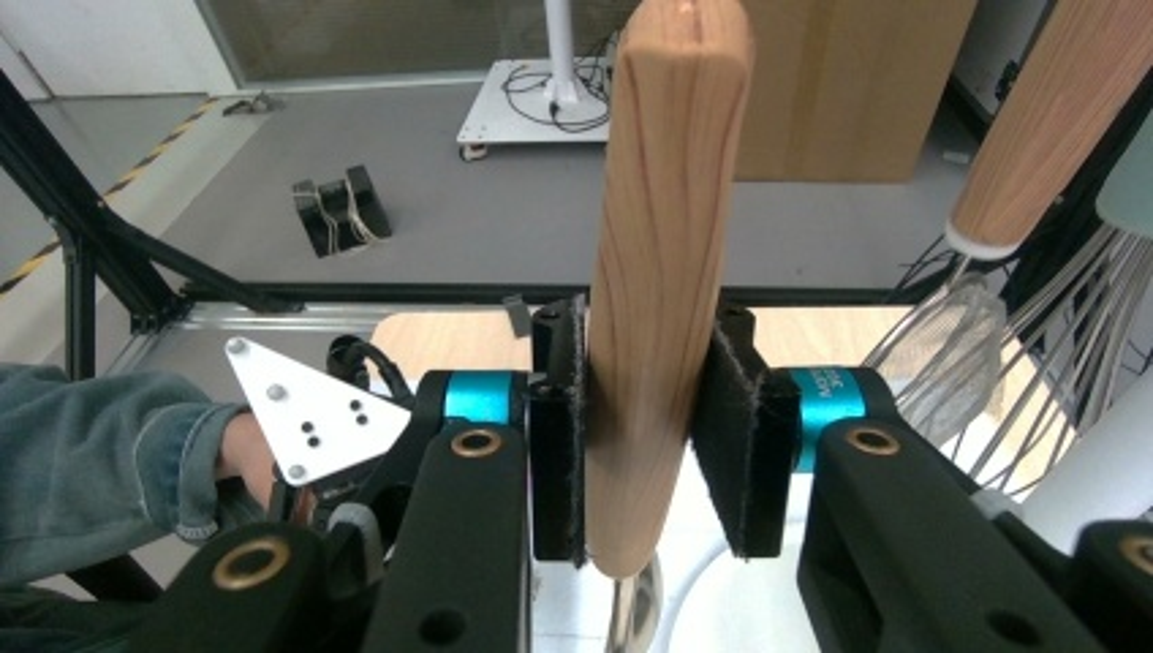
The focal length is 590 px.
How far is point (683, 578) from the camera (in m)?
0.381
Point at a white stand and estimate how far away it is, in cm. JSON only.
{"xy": [493, 123], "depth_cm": 200.1}
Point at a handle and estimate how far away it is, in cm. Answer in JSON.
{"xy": [683, 82], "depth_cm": 6.8}
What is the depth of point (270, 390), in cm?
25.3
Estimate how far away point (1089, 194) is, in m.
1.015
